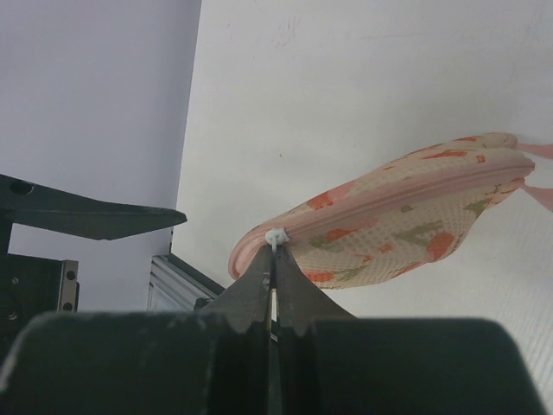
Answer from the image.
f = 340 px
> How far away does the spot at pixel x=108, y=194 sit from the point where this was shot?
72.2cm
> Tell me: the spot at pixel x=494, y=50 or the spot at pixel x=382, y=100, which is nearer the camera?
the spot at pixel x=494, y=50
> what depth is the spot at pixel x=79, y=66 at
62.0cm
